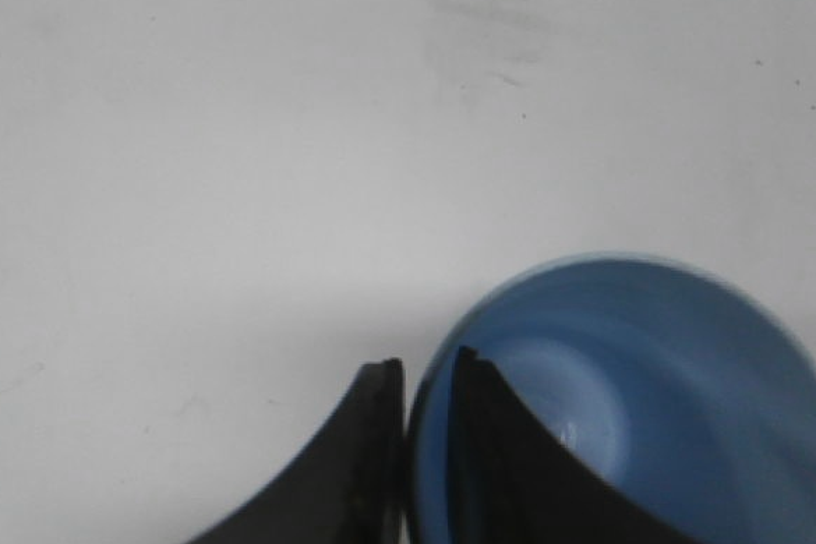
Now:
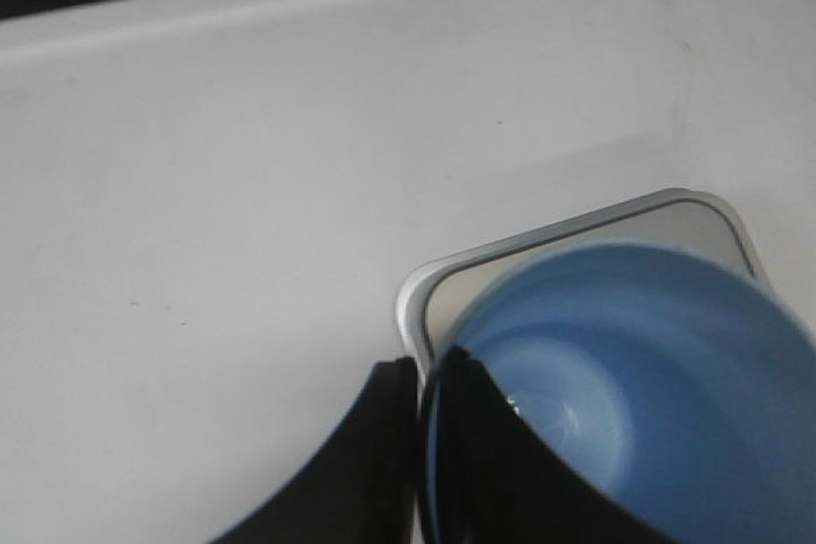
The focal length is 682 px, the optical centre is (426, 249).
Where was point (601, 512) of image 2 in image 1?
on the gripper
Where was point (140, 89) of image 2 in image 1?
out of view
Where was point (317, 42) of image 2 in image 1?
out of view
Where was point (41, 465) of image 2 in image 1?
[623, 214]
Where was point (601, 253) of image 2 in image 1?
moved
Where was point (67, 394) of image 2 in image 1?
[669, 143]
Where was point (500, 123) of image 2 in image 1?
out of view
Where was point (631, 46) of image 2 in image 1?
out of view
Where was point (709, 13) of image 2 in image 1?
out of view
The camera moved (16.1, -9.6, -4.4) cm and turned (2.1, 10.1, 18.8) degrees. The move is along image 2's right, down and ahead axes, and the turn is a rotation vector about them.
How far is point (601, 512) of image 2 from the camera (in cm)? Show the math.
Match in image 1: it moves with the camera, so can't triangulate
Estimated depth ~ 7.2 cm
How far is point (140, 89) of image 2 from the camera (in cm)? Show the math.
Match in image 1: out of view, so can't triangulate
Estimated depth ~ 29.6 cm
